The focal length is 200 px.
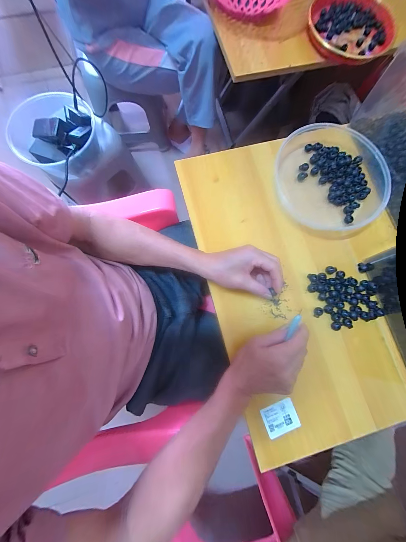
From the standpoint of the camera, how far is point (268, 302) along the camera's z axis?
378mm

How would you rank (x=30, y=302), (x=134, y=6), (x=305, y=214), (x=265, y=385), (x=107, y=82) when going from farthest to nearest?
(x=107, y=82)
(x=134, y=6)
(x=305, y=214)
(x=265, y=385)
(x=30, y=302)

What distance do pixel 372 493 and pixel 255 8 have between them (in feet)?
3.969

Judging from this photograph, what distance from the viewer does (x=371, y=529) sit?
42.6cm

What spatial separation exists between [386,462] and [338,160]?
0.792 meters

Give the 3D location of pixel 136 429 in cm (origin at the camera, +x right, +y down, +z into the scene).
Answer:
(-11.8, 27.9, 34.7)

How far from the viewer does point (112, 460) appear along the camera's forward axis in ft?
1.104

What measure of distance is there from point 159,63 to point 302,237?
2.226 feet

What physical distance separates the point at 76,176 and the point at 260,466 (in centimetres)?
84.5

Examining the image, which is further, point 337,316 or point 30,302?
point 337,316

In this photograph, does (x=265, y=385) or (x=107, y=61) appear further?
(x=107, y=61)

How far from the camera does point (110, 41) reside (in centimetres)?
58.1

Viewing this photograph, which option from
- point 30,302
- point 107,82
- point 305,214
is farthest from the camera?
point 107,82

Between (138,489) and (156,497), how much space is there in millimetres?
29

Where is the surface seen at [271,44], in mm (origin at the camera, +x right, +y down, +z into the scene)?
(178, -585, 511)

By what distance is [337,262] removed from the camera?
1.313 feet

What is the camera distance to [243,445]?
76.8cm

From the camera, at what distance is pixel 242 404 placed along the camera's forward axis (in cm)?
30.0

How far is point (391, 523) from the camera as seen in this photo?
0.440m

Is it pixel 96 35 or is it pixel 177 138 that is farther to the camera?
pixel 177 138

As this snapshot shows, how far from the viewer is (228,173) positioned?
1.354ft

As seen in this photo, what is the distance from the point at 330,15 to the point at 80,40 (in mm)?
681

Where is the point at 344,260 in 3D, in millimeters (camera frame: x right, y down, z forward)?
(288, -22, 401)
